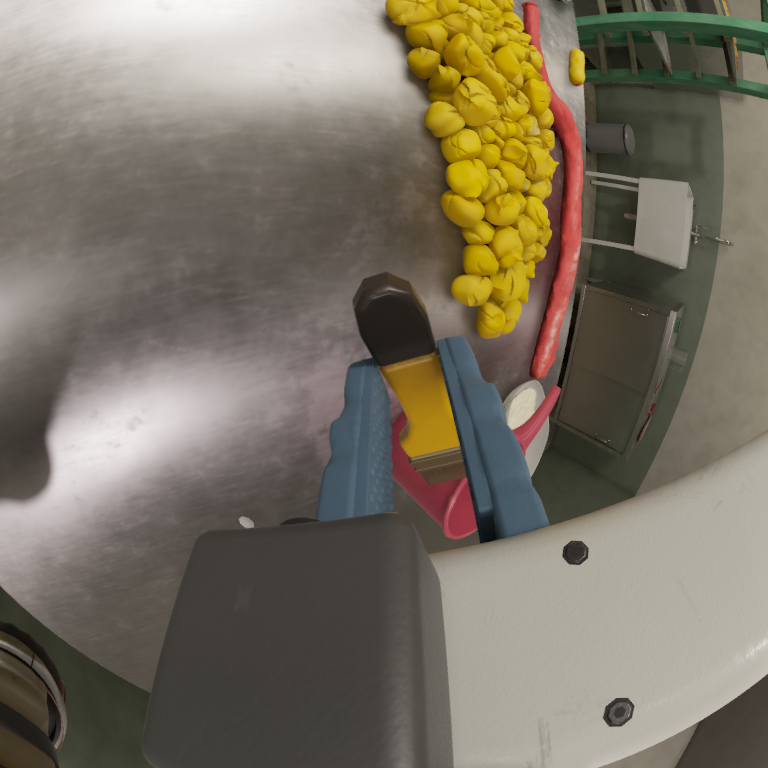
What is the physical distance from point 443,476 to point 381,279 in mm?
184

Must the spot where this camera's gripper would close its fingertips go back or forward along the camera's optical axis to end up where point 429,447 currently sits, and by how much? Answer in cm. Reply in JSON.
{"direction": "forward", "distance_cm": 5.7}

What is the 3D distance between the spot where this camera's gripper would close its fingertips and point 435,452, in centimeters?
8.5

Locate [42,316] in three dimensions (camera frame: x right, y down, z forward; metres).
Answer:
(-0.233, -0.046, 0.146)

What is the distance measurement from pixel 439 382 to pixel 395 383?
0.061ft

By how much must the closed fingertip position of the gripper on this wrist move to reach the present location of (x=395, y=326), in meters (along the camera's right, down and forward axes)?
(0.004, -0.016, -0.028)

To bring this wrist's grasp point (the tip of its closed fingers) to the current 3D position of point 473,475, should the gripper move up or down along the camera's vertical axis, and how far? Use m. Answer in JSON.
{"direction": "down", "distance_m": 0.023}

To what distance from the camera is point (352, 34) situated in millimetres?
181

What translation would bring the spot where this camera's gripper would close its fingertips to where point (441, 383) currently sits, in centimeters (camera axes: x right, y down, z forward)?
(2.4, 0.2, 0.4)

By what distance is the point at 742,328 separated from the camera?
1.47 m

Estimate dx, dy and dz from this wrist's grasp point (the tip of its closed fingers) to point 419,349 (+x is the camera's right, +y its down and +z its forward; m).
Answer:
(0.012, -0.010, -0.017)

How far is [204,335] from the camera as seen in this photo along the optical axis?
23.1 centimetres

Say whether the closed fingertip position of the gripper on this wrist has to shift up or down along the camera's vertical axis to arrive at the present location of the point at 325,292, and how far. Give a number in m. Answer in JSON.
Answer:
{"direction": "up", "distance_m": 0.075}

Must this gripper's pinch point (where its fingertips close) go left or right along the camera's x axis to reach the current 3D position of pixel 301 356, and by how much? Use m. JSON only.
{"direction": "left", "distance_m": 0.072}

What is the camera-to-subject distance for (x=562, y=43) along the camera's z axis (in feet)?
1.01

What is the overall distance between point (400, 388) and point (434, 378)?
15mm

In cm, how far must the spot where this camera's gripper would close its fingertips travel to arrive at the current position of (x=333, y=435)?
4.5

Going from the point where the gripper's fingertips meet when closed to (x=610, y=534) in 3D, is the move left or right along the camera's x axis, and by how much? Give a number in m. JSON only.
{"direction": "right", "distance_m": 0.035}

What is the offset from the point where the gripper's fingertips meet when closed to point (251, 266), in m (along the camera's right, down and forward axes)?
(-0.100, -0.086, 0.096)

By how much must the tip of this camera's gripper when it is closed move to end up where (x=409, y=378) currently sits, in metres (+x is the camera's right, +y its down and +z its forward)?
(0.010, 0.000, -0.003)
